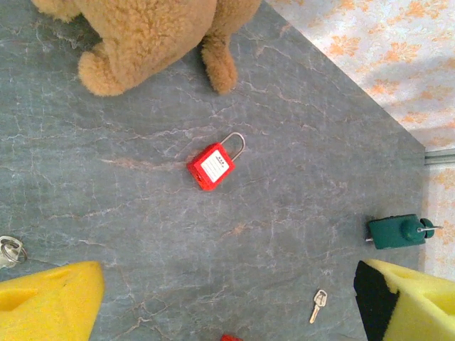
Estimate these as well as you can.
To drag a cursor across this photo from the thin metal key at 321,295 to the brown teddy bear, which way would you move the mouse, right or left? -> left
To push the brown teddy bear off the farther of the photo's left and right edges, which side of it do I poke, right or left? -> left
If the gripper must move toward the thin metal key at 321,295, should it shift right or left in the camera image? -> right
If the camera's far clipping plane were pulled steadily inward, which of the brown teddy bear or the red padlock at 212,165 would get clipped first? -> the red padlock
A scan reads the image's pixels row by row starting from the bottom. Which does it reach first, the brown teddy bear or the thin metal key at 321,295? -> the thin metal key
